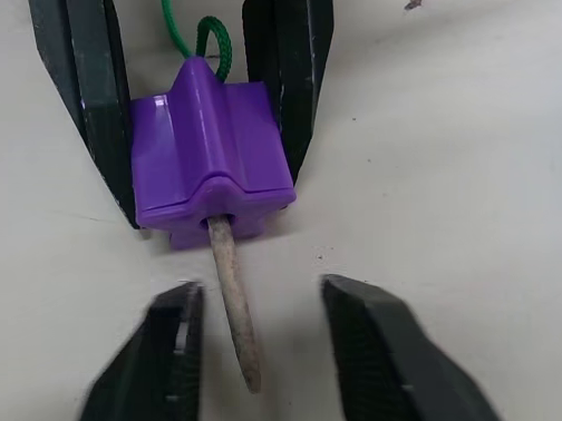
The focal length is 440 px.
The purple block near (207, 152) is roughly 33 mm across.
